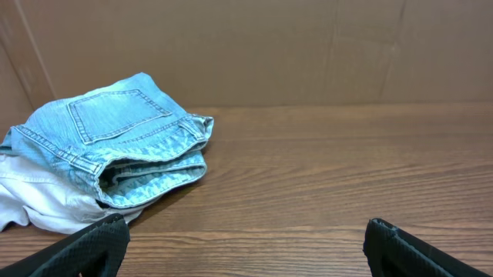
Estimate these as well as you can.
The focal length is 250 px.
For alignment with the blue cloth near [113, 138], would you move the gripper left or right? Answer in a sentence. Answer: To reach the blue cloth near [113, 138], the hand has to go left.
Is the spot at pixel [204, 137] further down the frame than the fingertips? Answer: No.
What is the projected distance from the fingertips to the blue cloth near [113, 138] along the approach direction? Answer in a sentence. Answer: Looking down the gripper's axis, the fingertips are behind the blue cloth near [113, 138] by 24.5 cm.
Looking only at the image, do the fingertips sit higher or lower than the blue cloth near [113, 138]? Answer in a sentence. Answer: In the image, the fingertips appear lower than the blue cloth near [113, 138].
